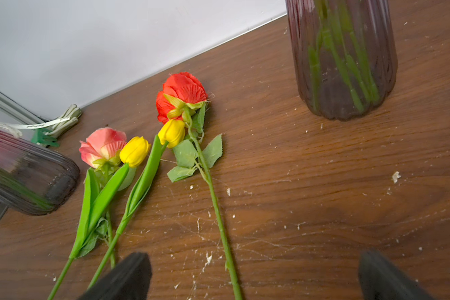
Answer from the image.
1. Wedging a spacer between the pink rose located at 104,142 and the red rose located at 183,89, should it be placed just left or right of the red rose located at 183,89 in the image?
Left.
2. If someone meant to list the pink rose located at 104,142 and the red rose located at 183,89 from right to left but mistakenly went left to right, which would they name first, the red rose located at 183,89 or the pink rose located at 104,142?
The pink rose.
